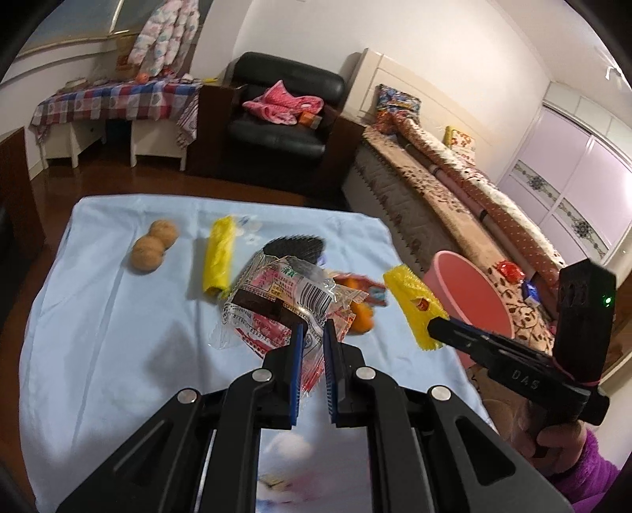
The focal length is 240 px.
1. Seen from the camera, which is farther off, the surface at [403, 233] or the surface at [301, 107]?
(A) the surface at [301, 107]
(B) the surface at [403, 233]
(A)
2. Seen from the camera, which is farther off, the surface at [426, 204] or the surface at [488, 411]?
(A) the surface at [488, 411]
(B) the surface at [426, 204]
(B)
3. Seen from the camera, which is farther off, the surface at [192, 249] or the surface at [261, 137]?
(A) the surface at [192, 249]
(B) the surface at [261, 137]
(B)
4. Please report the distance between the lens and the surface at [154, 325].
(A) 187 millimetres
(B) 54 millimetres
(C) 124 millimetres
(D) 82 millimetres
(A)
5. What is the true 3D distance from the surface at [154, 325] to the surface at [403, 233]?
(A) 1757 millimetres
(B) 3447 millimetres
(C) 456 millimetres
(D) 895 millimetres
(D)
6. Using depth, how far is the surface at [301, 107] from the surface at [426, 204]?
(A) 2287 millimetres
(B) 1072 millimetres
(B)
